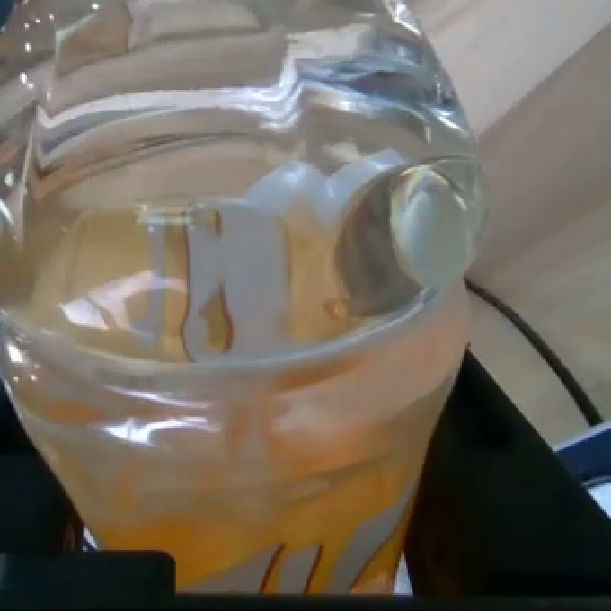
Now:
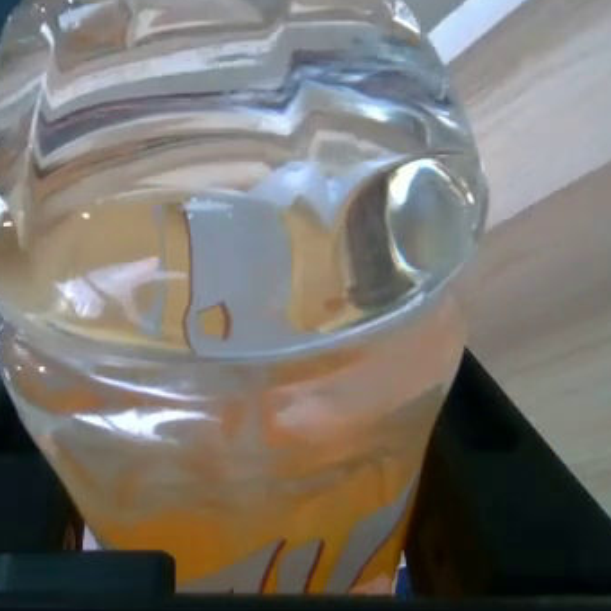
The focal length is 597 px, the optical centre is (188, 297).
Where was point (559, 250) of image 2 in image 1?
[606, 104]
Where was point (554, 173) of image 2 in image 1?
[588, 14]
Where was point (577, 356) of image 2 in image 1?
out of view
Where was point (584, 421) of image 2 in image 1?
out of view
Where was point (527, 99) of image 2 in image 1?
out of view
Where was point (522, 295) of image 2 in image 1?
[567, 165]
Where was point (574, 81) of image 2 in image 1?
out of view
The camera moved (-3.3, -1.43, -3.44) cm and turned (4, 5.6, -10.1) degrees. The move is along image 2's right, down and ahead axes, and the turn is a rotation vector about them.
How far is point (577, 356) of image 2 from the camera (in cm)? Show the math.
Same point in image 1: out of view, so can't triangulate
Depth by eye ≈ 33.8 cm
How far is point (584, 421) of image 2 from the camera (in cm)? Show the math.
Same point in image 1: out of view, so can't triangulate
Depth by eye ≈ 31.0 cm
